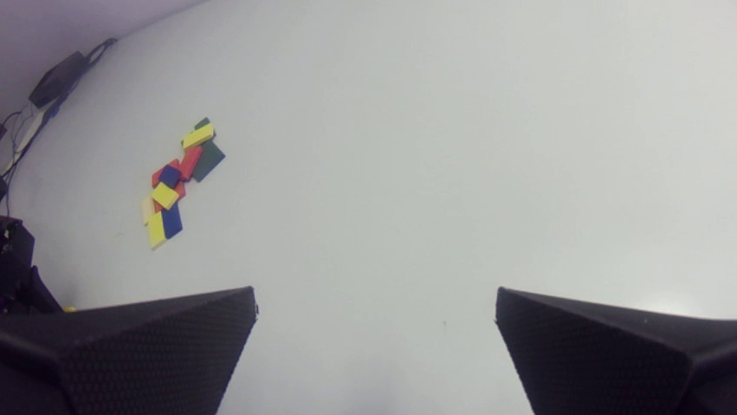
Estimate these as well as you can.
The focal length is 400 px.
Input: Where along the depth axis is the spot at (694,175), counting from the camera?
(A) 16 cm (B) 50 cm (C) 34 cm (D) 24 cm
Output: (D)
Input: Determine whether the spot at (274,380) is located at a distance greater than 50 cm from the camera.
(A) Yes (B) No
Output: (B)
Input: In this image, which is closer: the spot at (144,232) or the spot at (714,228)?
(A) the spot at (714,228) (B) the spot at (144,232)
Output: (A)
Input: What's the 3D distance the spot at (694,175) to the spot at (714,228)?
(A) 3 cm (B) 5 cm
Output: (B)
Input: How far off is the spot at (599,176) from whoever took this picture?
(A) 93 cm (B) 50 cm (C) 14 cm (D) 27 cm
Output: (D)
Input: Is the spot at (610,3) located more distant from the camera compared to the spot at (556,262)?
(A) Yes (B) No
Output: (A)
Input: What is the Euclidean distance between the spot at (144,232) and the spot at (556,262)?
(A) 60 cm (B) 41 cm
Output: (B)
